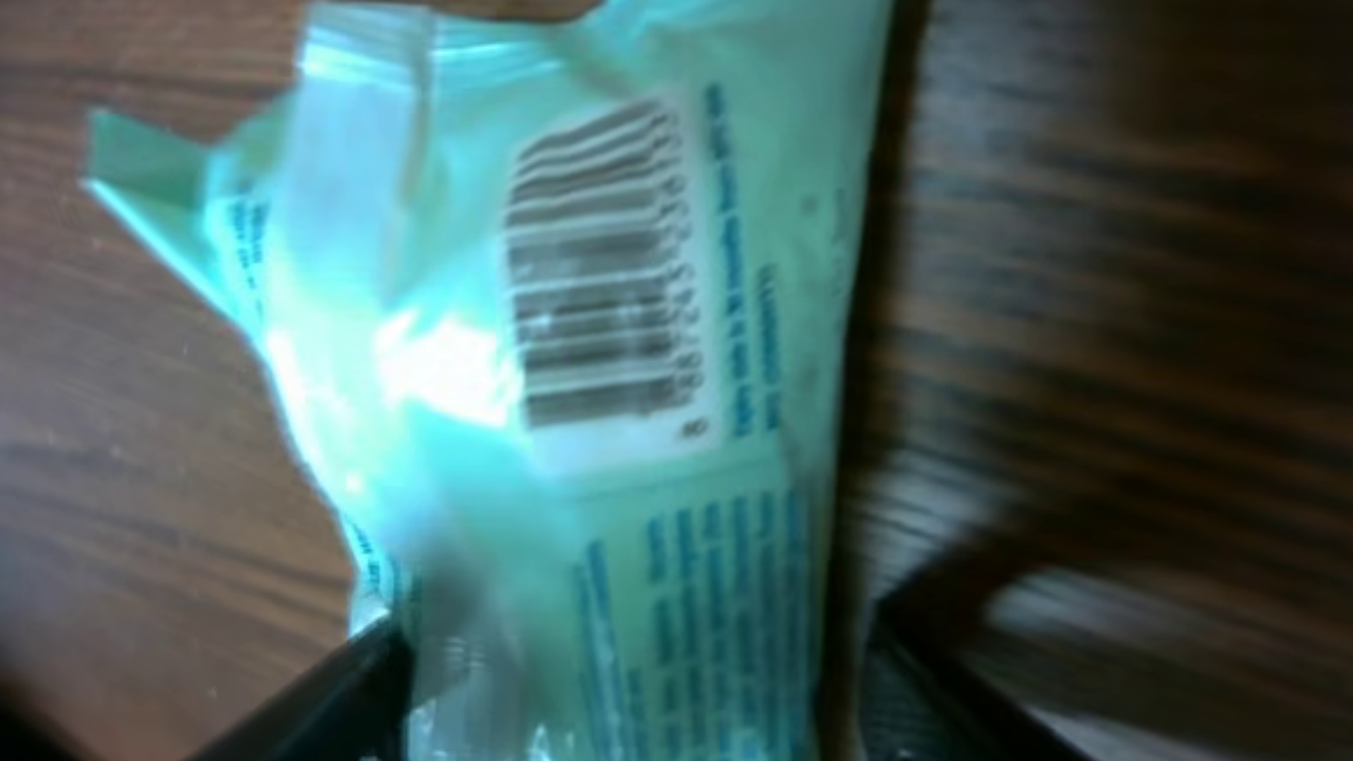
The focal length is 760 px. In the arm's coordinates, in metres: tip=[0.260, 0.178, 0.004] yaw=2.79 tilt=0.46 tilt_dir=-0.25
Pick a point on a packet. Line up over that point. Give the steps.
Packet: pixel (627, 662)
Going straight down, the gripper lands at: (636, 658)
Gap right in the picture ≈ 0.004 m
Gap up in the picture ≈ 0.012 m
Picture right, in the arm's axes = (cos(yaw), sin(yaw)) = (cos(2.79), sin(2.79)) = (-0.939, 0.344)
Picture up, in the arm's axes = (-sin(yaw), cos(yaw)) = (-0.344, -0.939)
Move = gap right × picture right + gap up × picture up = 0.004 × (-0.939, 0.344) + 0.012 × (-0.344, -0.939) = (-0.008, -0.010) m
Goal = tip + move = (0.260, 0.178) + (-0.008, -0.010) = (0.252, 0.168) m
Length of the move = √((-0.008)² + (-0.010)²) = 0.013 m
Lined up before moving (within 0.02 m)? 0.013 < 0.02, so yes
